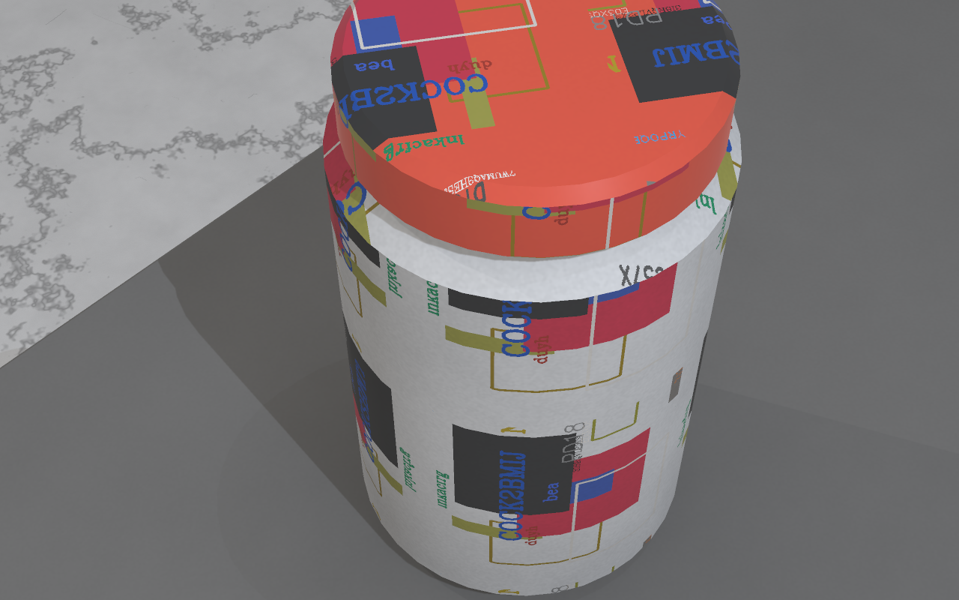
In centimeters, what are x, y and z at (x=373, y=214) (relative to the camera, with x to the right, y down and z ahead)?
(-1.6, -1.3, 22.1)

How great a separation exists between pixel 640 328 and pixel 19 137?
1353 mm

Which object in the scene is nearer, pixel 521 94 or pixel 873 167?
pixel 521 94

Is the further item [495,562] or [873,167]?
[873,167]

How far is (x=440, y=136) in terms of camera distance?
207 millimetres

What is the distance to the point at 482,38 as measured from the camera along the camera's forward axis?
0.721ft

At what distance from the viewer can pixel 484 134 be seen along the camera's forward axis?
20.7cm

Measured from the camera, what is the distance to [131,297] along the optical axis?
34.3 cm

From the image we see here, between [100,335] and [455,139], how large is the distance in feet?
0.519

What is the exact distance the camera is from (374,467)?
0.926 ft

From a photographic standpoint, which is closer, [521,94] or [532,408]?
[521,94]

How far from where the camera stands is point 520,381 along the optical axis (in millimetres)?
230

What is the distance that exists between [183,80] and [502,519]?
1328 mm

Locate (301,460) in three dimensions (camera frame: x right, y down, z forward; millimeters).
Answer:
(-39, 35, 315)

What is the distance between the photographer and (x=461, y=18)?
0.223 m

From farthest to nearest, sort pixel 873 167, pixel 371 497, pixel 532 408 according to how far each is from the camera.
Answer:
pixel 873 167
pixel 371 497
pixel 532 408

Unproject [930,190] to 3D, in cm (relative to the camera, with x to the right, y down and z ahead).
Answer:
(11.4, -2.7, 36.4)

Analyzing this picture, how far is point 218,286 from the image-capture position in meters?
0.345

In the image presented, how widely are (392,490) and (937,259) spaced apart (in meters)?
0.154

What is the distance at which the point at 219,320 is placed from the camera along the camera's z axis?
339mm

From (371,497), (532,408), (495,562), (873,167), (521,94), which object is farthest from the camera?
(873,167)
